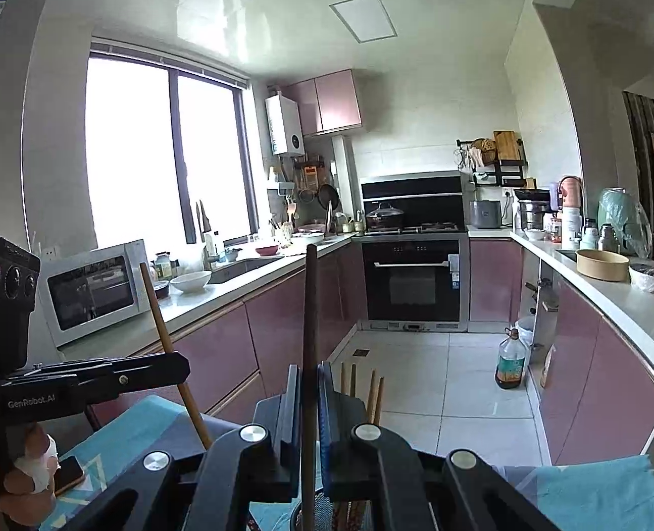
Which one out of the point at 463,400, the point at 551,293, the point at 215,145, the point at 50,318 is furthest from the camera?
the point at 215,145

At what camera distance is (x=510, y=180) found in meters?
2.30

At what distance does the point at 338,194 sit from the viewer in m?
2.93

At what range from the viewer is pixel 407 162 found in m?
2.65

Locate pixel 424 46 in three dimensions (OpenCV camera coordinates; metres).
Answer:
(0.797, -1.759, 1.922)

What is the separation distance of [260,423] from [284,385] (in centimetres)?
146.9

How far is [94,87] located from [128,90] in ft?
0.79

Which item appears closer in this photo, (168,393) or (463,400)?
(168,393)

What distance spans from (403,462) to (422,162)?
2.85 m

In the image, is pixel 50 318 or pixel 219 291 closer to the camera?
pixel 50 318

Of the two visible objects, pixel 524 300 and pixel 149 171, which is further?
pixel 524 300

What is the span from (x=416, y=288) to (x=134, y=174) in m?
2.07

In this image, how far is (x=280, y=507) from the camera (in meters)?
0.29

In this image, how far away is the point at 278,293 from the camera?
1.45 metres

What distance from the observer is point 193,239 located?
1.81 m

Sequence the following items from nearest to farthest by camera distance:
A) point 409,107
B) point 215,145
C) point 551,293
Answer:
point 551,293
point 215,145
point 409,107

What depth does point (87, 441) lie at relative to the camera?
37.8cm

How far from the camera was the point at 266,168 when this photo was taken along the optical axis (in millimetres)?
2402

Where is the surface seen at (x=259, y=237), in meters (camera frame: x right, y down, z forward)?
(-0.527, -0.224, 2.391)

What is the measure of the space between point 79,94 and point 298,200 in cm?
201.5

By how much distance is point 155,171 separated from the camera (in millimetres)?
1556

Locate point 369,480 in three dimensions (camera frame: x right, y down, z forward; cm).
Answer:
(1.1, 5.1, 6.1)

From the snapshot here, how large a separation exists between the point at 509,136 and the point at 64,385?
2976 mm
